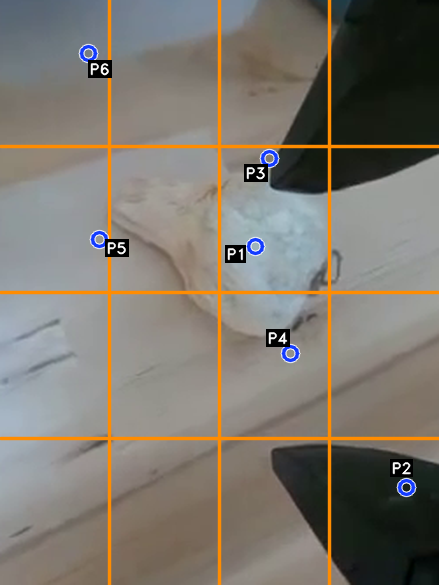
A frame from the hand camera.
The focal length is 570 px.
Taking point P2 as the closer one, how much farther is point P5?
9.9 cm

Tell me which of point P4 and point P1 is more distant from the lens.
point P4

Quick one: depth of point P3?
20.1 cm

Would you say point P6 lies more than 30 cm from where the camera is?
no

